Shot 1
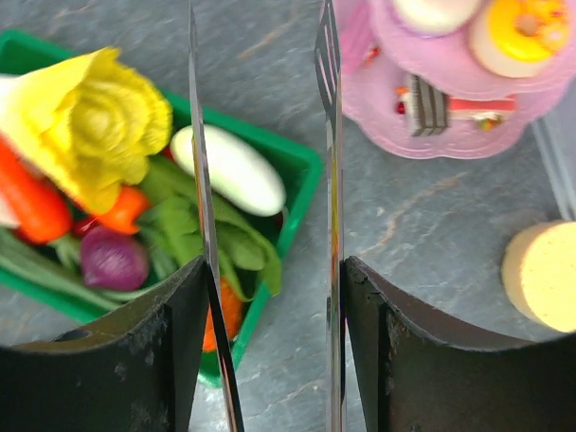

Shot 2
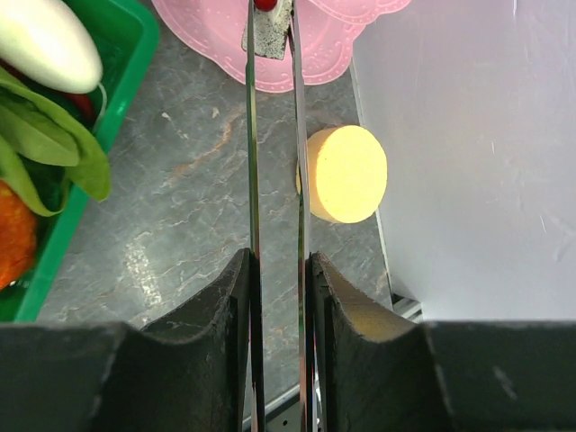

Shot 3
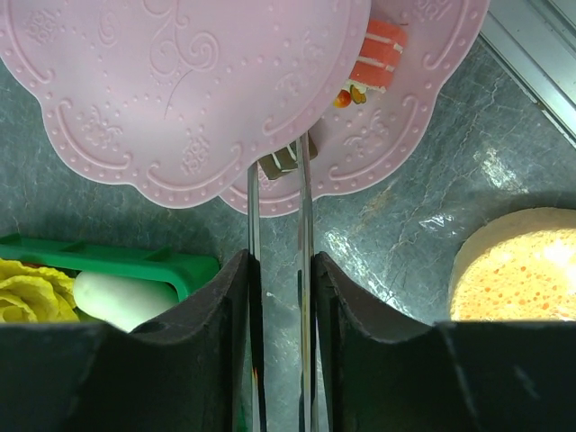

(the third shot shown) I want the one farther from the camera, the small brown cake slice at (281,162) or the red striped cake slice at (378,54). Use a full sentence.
Comparing the small brown cake slice at (281,162) with the red striped cake slice at (378,54), the object at greater depth is the small brown cake slice.
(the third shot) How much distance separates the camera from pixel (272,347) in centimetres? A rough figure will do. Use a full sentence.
The z-distance from the camera to pixel (272,347) is 33 cm.
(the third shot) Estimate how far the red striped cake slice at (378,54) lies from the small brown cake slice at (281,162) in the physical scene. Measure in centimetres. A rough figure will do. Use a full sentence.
The distance separating the small brown cake slice at (281,162) and the red striped cake slice at (378,54) is roughly 8 cm.
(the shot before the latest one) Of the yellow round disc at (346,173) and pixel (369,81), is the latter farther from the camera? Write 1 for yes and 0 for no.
1
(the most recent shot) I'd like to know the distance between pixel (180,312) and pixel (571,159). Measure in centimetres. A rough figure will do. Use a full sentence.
The direct distance between pixel (180,312) and pixel (571,159) works out to 22 cm.
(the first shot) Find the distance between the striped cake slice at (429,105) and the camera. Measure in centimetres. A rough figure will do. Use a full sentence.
The camera sees the striped cake slice at (429,105) at a depth of 39 cm.
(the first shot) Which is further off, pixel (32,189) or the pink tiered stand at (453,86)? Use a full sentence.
Comparing the pink tiered stand at (453,86) and pixel (32,189), the more distant object is pixel (32,189).
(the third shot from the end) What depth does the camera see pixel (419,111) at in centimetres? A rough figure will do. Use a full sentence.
The picture puts pixel (419,111) at a depth of 39 cm.
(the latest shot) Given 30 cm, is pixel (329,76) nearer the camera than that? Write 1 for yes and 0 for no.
1
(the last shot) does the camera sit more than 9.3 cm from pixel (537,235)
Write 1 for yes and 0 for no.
1
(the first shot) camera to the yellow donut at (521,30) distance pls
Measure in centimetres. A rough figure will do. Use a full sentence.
The yellow donut at (521,30) sits 28 cm from the camera.
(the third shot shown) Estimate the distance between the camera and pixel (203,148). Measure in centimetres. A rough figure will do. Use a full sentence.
From the lens, pixel (203,148) is about 15 cm away.
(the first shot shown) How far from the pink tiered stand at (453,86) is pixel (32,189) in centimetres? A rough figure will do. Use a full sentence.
The straight-line distance between pixel (32,189) and the pink tiered stand at (453,86) is 39 cm.
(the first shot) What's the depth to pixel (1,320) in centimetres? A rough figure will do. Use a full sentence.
The range from the camera to pixel (1,320) is 43 cm.
